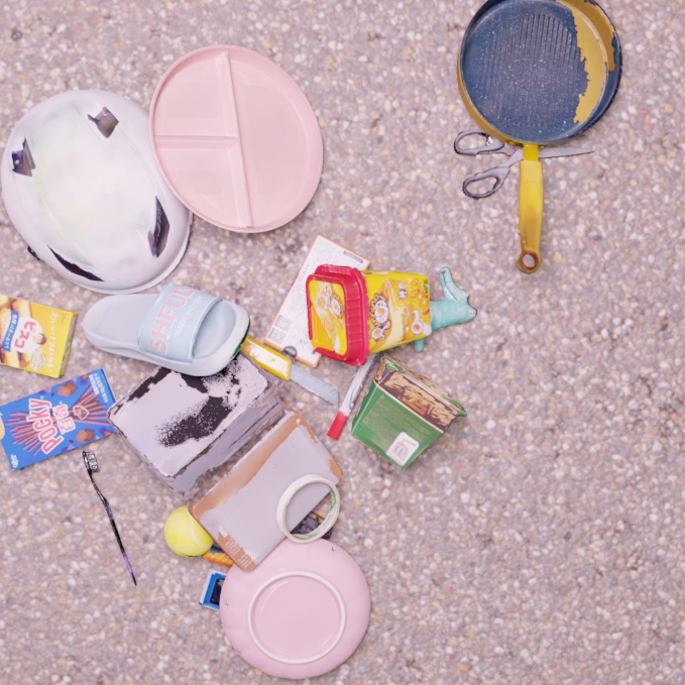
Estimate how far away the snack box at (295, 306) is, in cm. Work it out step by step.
Opposite edges: (345, 248), (289, 353)
Physical size across the view ≈ 15.1 cm
Size in the image = √((345 - 289)² + (353 - 248)²) = 119 px
Focal length ≈ 930 px
Distance = focal length × physical size / size in the image = 930 × 15.1 / 119 = 118.0 cm
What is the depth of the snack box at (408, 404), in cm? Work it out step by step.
Opposite edges: (382, 356), (465, 415)
Physical size across the view ≈ 12.4 cm
Size in the image = √((465 - 382)² + (415 - 356)²) = 102 px
Distance = focal length × physical size / size in the image = 930 × 12.4 / 102 = 113.1 cm
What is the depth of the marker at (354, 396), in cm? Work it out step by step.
Opposite edges: (373, 354), (330, 439)
Physical size across the view ≈ 12.1 cm
Size in the image = √((373 - 330)² + (439 - 354)²) = 95 px
Distance = focal length × physical size / size in the image = 930 × 12.1 / 95 = 118.5 cm
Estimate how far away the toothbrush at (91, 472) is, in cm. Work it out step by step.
Opposite edges: (88, 450), (133, 584)
Physical size across the view ≈ 18.3 cm
Size in the image = √((133 - 88)² + (584 - 450)²) = 141 px
Distance = focal length × physical size / size in the image = 930 × 18.3 / 141 = 120.7 cm
